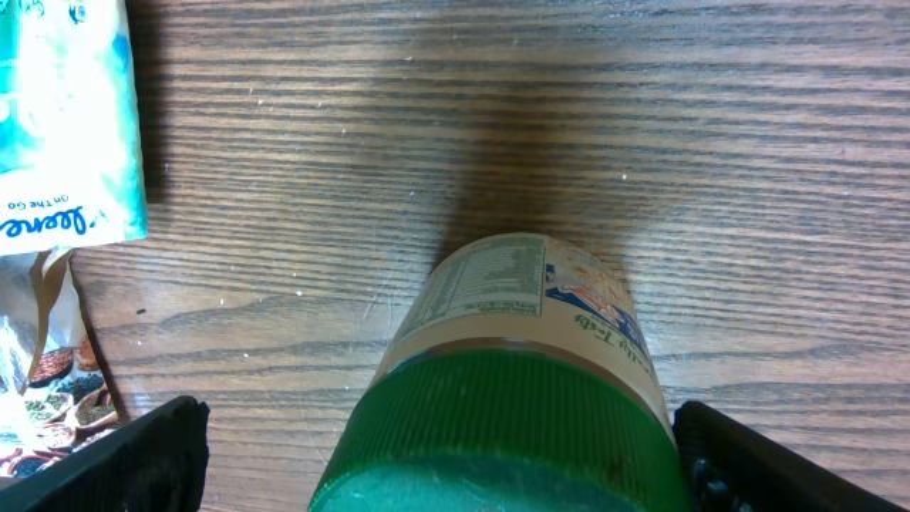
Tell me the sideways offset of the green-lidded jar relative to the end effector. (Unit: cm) 0.9 cm right
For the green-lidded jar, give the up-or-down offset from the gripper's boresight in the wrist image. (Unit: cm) 2.1 cm up
